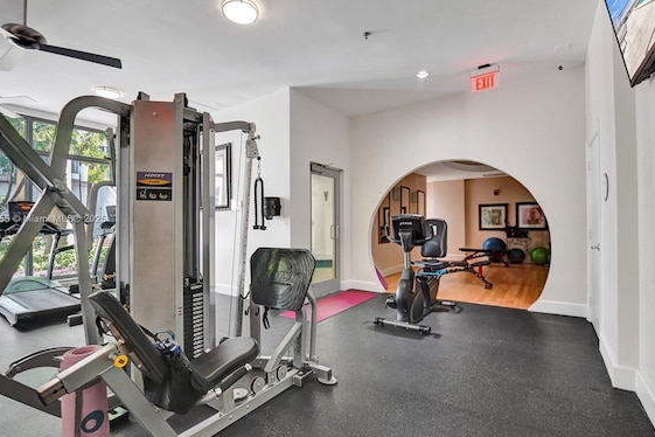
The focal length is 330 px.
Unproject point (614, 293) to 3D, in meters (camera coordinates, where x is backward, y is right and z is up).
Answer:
(-2.38, 2.07, -0.54)

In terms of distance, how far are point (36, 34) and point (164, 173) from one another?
152cm

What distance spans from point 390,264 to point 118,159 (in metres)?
6.23

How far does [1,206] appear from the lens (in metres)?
4.92

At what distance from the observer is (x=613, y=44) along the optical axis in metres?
2.36

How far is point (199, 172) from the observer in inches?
95.1

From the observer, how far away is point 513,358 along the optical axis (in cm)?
289

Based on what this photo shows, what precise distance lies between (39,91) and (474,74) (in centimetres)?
596

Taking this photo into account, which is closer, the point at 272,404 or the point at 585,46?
the point at 272,404

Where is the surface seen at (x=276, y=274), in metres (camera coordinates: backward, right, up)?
(-2.41, -0.37, -0.40)

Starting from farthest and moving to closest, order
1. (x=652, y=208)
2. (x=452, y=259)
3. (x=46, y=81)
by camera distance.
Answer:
(x=452, y=259) > (x=46, y=81) > (x=652, y=208)

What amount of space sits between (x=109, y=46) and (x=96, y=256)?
2705mm

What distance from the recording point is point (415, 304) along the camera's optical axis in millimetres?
3691

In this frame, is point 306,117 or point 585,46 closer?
point 585,46

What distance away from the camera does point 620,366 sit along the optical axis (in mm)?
2313

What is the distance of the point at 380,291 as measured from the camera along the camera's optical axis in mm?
5452

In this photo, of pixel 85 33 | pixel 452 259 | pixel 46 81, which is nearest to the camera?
pixel 85 33

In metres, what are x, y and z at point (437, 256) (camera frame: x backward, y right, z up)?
(-5.26, 1.74, -0.60)

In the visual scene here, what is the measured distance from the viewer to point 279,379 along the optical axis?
2350 mm

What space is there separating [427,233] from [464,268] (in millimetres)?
2003

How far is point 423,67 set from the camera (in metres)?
3.98

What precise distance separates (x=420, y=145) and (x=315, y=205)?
6.21 ft

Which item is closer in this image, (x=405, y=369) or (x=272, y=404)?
(x=272, y=404)
